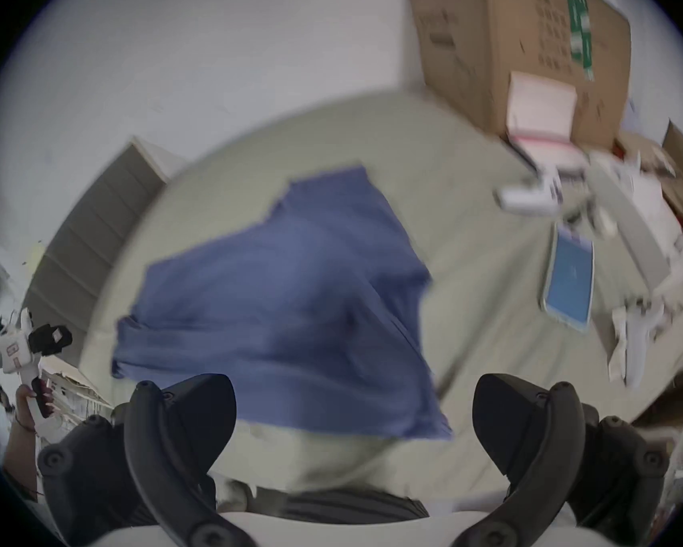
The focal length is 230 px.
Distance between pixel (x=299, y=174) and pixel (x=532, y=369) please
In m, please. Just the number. 0.556
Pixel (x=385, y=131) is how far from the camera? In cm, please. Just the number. 51.1
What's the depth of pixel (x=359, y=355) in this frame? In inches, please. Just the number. 9.6
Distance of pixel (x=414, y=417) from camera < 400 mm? Yes
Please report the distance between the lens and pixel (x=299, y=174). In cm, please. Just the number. 49.4
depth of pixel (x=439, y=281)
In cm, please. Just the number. 26.8
